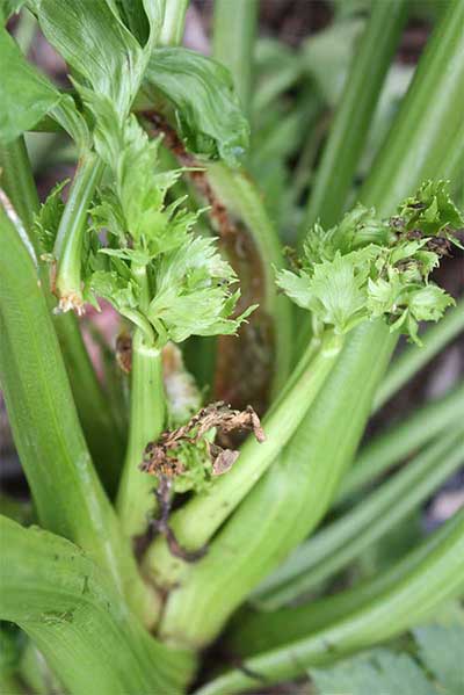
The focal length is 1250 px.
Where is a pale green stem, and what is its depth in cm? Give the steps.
Location: (140, 424)
Edge pixels: (131, 537), (145, 268)
Size in pixels = √((145 - 131)² + (537 - 268)²) = 269 px
Real size ≈ 5.9 cm
Depth = focal length × real size / size in pixels = 1250 × 5.9 / 269 = 27.4 cm
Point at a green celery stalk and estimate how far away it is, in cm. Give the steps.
Location: (278, 501)
Edge pixels: (179, 643), (388, 344)
Size in pixels = √((388 - 179)² + (643 - 344)²) = 365 px
Real size ≈ 9.0 cm
Depth = focal length × real size / size in pixels = 1250 × 9.0 / 365 = 30.8 cm
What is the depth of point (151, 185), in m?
0.233
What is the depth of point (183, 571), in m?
0.309
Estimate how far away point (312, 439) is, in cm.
29.8
